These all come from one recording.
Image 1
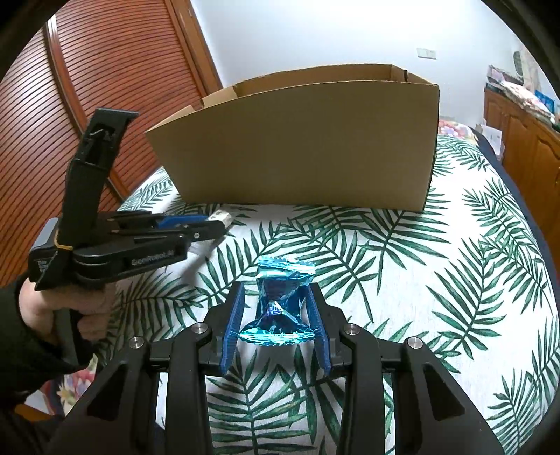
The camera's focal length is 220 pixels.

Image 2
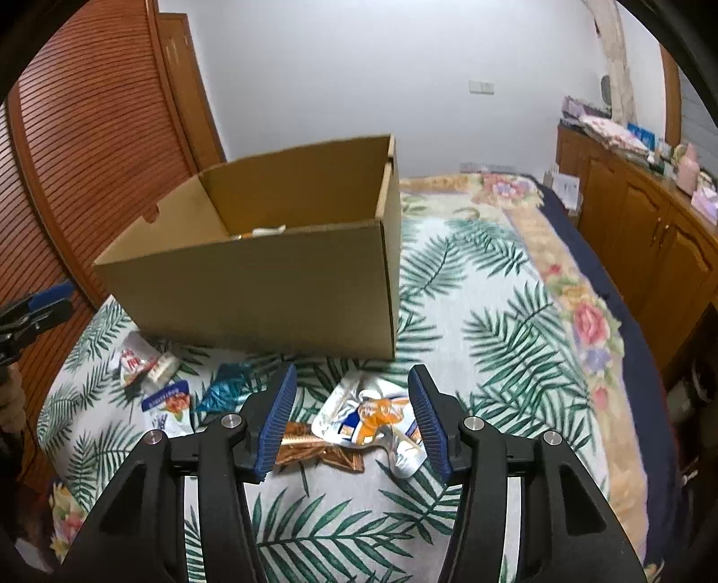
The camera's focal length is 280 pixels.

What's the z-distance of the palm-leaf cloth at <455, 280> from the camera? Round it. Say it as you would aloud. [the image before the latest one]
twelve centimetres

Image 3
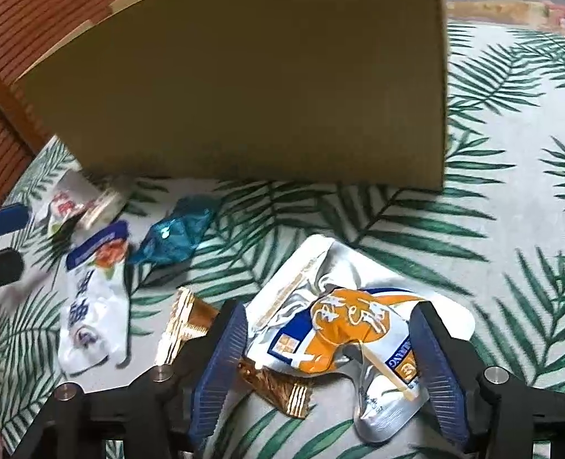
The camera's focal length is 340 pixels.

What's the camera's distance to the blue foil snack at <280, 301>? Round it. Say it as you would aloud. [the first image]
twelve centimetres

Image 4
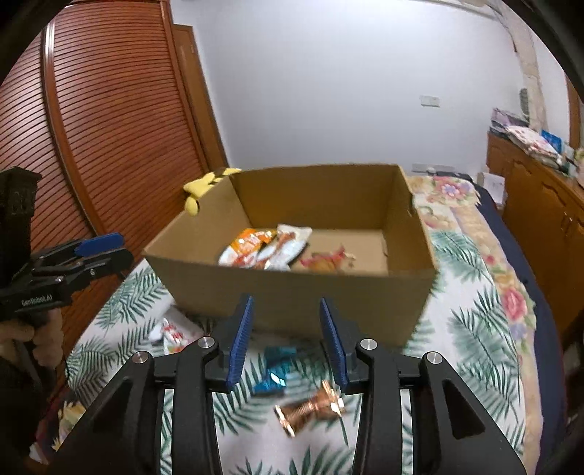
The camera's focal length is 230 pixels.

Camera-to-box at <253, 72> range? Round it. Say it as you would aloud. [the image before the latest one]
thirteen centimetres

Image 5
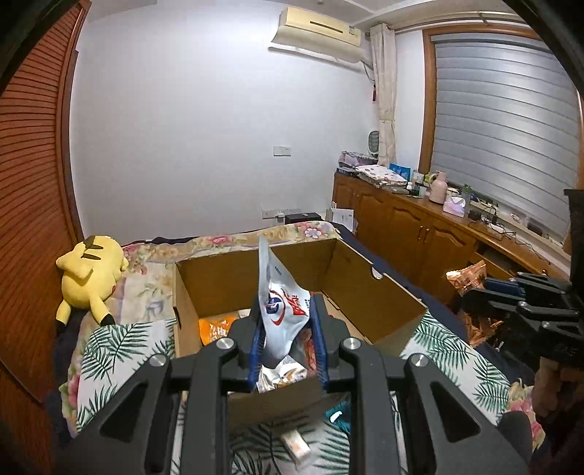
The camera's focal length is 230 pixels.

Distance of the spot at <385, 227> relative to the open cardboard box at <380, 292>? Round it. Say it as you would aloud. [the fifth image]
one hundred fifty-three centimetres

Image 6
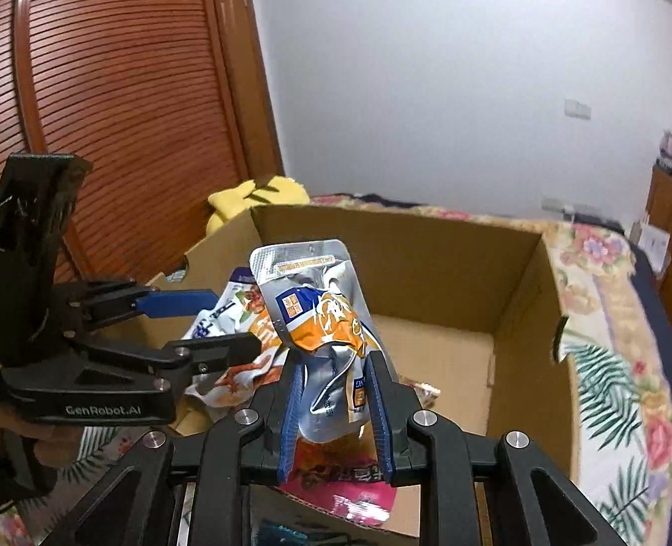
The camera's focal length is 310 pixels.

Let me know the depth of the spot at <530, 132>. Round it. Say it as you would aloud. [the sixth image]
one hundred thirty-five centimetres

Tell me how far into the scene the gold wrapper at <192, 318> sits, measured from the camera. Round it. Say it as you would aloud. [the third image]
fourteen centimetres

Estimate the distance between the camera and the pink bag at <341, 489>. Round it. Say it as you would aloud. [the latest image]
seventeen centimetres

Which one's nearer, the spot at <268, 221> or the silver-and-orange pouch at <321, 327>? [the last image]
the silver-and-orange pouch at <321, 327>

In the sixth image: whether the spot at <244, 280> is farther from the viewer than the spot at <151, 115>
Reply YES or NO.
NO

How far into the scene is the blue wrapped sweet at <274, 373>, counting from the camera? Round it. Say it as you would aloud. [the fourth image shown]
twenty centimetres

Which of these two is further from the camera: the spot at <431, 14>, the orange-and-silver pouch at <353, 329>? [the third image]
the orange-and-silver pouch at <353, 329>

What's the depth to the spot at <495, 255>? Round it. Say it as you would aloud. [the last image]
twenty-five centimetres

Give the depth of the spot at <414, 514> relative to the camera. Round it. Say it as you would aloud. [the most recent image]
sixteen centimetres

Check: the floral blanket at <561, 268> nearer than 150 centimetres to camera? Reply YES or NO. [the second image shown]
YES

